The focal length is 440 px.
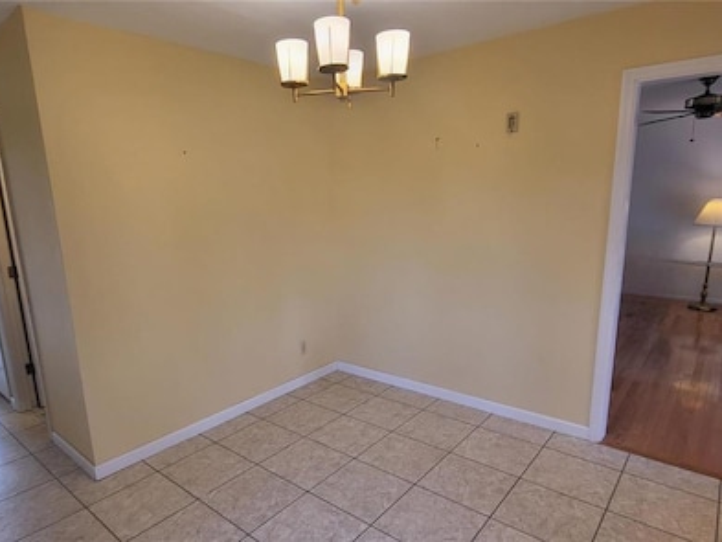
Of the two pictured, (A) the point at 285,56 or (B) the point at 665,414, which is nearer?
(A) the point at 285,56

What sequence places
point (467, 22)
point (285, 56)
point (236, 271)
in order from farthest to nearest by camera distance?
point (236, 271) → point (467, 22) → point (285, 56)

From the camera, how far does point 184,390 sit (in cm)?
280

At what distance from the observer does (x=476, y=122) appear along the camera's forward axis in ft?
9.55

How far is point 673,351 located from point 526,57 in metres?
3.36

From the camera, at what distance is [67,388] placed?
242 cm

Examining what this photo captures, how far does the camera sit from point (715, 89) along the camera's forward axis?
4.38 meters

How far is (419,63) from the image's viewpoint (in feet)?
10.0

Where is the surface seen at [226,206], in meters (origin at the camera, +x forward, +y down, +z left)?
(2.88, -0.43, 0.91)

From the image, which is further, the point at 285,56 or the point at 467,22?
the point at 467,22

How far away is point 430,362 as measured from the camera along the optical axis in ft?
11.4

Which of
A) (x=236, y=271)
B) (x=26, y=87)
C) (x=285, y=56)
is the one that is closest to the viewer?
(x=285, y=56)

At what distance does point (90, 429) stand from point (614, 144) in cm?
326

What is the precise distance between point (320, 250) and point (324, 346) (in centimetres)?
84

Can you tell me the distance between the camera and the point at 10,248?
2.91m

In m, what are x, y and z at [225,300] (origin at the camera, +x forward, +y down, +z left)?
(2.97, 0.20, 0.95)

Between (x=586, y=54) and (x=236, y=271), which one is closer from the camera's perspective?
(x=586, y=54)

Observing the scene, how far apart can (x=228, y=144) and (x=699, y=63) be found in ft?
8.38

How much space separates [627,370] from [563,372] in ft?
4.79

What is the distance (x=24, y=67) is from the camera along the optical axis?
197 cm

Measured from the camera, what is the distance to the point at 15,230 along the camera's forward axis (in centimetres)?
237

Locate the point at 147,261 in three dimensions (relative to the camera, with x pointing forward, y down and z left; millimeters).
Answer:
(2490, -53, 1260)

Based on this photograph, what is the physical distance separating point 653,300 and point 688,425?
13.7 ft
